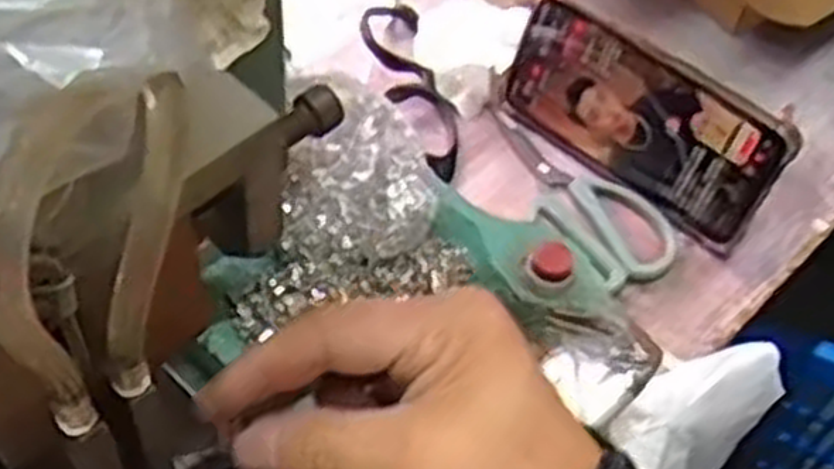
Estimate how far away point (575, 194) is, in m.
0.612
